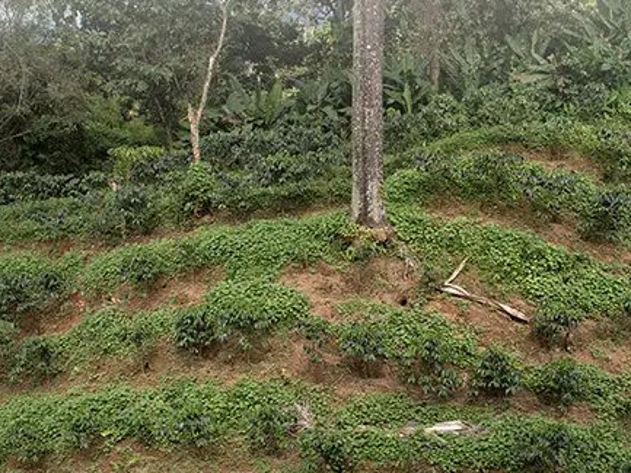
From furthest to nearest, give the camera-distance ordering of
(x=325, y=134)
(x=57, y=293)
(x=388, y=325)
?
(x=325, y=134) > (x=57, y=293) > (x=388, y=325)

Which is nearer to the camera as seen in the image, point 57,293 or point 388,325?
point 388,325

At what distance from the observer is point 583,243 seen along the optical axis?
8.73m

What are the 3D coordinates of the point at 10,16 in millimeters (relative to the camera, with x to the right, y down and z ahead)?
(-4726, -3409, 12790)

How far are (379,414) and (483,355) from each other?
1159 millimetres

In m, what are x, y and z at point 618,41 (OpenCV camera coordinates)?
(4.53, -2.91, 11.97)

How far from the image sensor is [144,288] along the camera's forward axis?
29.0ft

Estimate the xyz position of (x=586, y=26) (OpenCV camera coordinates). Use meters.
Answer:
(4.20, -3.24, 12.43)

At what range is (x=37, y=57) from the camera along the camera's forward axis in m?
12.8

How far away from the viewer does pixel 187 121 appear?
15.1 metres

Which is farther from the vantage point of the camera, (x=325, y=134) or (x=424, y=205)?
(x=325, y=134)

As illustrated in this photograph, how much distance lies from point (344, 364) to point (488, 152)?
160 inches

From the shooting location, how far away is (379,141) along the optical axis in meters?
8.47

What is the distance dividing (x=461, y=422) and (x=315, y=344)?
1.59m

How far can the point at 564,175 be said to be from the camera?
923 cm

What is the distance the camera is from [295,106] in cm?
1346

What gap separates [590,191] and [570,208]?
0.37 meters

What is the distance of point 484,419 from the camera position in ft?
21.8

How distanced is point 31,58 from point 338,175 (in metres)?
5.78

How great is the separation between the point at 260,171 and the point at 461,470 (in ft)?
17.0

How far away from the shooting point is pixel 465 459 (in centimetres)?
627

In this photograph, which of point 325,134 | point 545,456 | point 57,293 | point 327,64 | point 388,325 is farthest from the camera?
point 327,64
